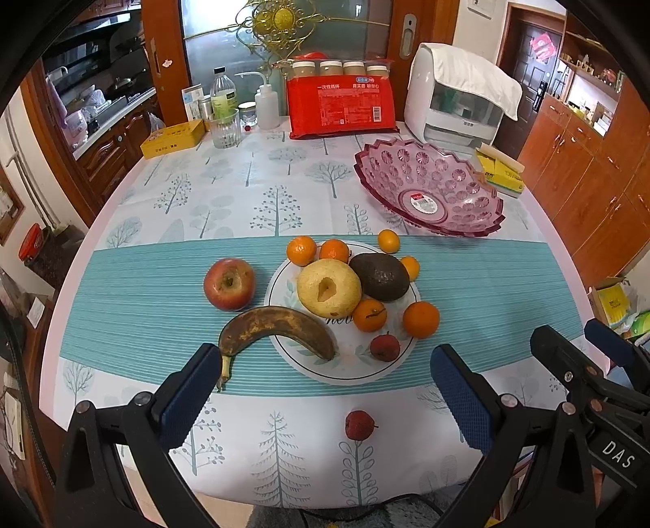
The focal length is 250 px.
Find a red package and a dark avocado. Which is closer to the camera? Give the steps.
Red package: pixel (341, 108), depth ≈ 50.4 cm
Dark avocado: pixel (380, 277), depth ≈ 29.0 cm
Comparison: 29.0 < 50.4
Closer: dark avocado
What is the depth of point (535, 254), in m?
0.381
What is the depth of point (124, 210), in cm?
41.5
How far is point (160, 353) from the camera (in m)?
0.264
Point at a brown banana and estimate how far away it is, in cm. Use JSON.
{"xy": [280, 327], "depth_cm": 27.0}
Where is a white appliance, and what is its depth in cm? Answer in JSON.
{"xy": [459, 98], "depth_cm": 43.9}
